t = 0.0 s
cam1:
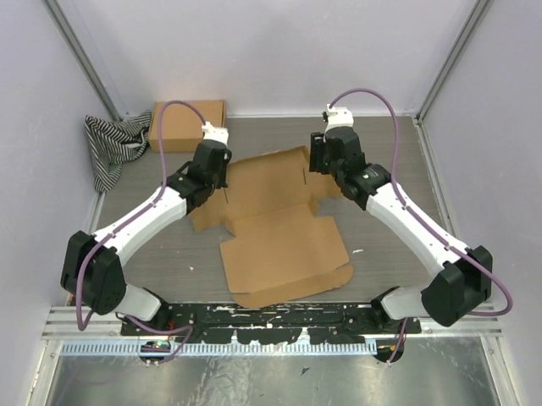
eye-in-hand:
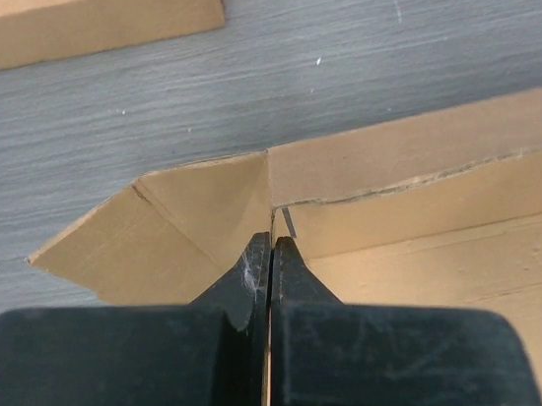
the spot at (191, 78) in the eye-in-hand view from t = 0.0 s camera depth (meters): 0.351
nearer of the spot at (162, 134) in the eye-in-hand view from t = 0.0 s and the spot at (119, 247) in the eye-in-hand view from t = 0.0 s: spot at (119, 247) in the eye-in-hand view from t = 0.0 s
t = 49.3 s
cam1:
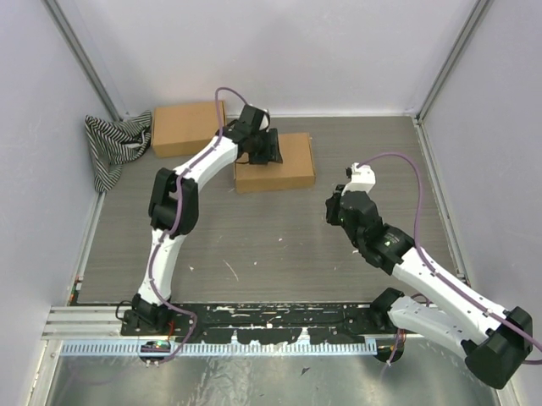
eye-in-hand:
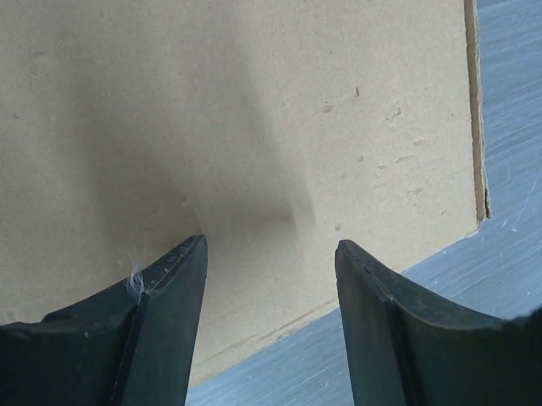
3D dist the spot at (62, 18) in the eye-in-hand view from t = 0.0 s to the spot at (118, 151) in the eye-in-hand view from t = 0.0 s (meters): 0.118
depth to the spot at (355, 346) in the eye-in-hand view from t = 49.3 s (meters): 0.113
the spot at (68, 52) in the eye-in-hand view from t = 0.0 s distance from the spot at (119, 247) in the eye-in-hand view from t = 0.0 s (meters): 0.268
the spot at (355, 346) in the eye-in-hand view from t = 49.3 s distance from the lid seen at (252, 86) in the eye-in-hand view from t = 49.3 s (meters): 0.098
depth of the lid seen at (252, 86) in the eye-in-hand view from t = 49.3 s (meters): 0.146
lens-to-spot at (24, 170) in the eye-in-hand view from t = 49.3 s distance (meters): 0.123
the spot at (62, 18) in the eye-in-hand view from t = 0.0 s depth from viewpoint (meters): 0.315
